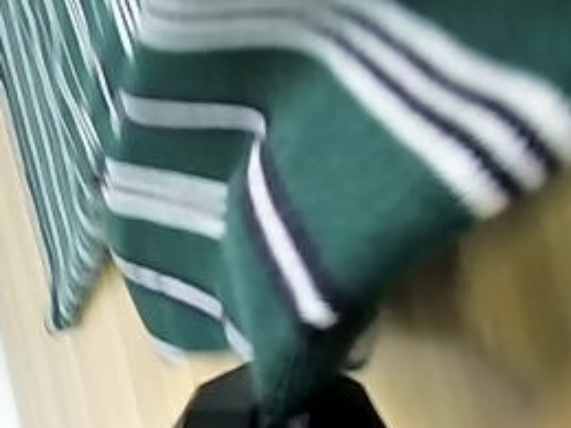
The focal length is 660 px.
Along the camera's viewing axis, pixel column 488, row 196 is 69mm out.
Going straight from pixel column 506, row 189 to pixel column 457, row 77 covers 14mm.
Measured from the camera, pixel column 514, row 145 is 68mm away.
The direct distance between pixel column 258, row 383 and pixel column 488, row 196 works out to 32mm.
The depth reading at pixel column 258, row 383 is 75mm.
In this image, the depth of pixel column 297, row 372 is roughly 73mm.
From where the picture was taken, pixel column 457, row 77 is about 74mm away.
